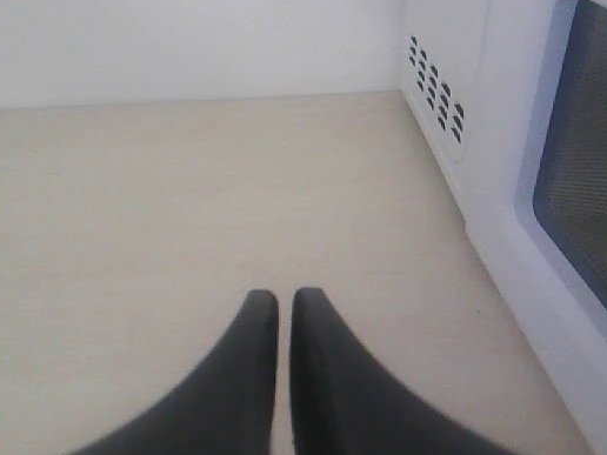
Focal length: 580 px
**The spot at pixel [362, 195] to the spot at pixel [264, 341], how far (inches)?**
Taking depth into account, the spot at pixel [362, 195] and the spot at pixel [264, 341] are 15.4 inches apart.

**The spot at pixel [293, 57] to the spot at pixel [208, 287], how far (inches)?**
Taking depth into account, the spot at pixel [293, 57] and the spot at pixel [208, 287] are 11.9 inches apart.

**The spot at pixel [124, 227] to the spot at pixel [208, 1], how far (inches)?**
Taking depth into account, the spot at pixel [124, 227] and the spot at pixel [208, 1] are 9.7 inches apart.

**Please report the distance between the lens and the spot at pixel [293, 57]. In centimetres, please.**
Relative to the camera, the spot at pixel [293, 57] sits at a depth of 59.6 centimetres.

